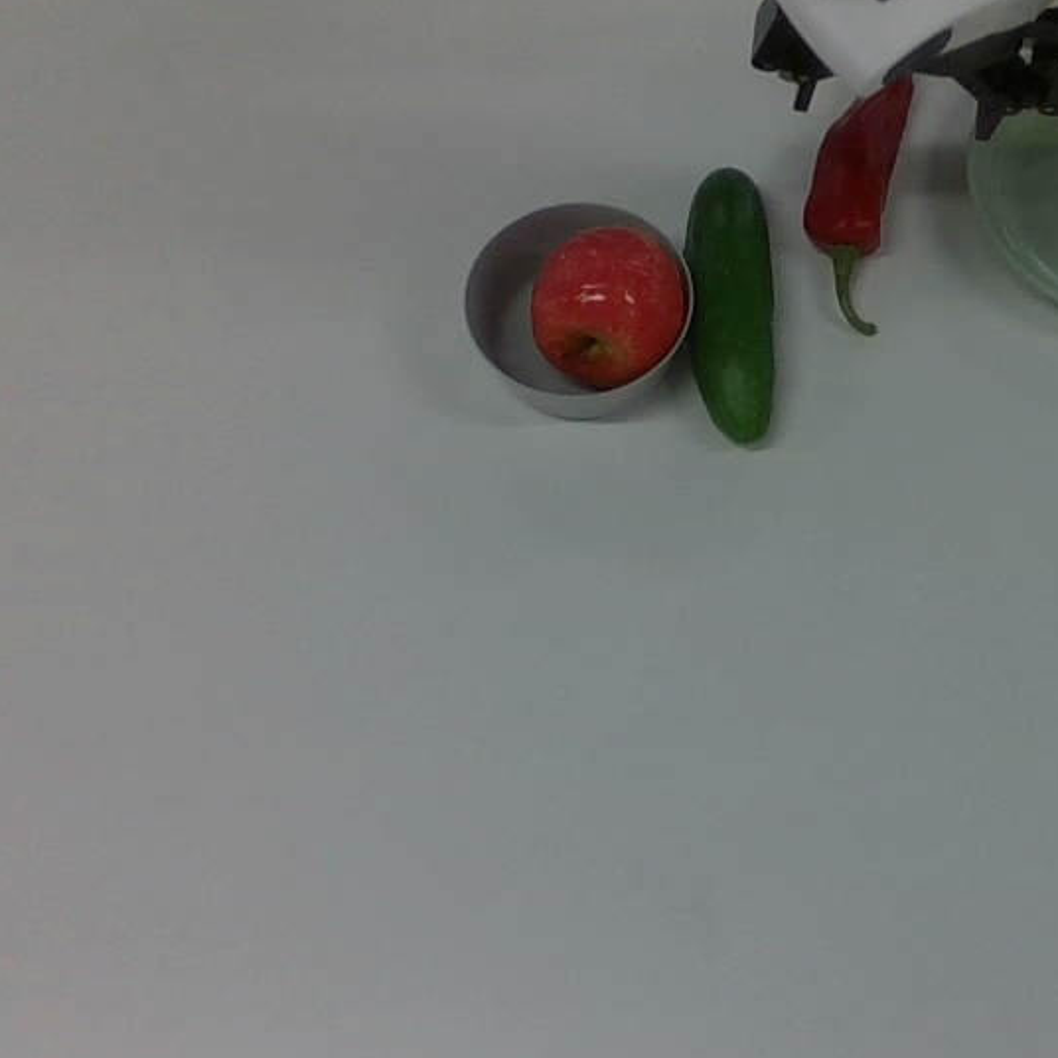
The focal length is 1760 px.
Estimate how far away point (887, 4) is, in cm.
66.6
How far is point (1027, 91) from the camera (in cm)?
83.2
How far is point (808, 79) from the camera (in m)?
0.828
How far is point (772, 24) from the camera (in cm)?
78.7
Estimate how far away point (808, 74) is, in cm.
82.2
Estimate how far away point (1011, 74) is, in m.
0.835
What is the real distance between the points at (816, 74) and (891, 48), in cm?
15.9
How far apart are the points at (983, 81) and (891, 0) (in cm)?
14.6
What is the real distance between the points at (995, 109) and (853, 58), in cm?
19.1
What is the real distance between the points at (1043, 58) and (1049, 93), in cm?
2.5
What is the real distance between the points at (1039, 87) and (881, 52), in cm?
18.5
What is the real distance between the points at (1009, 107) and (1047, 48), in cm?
4.8
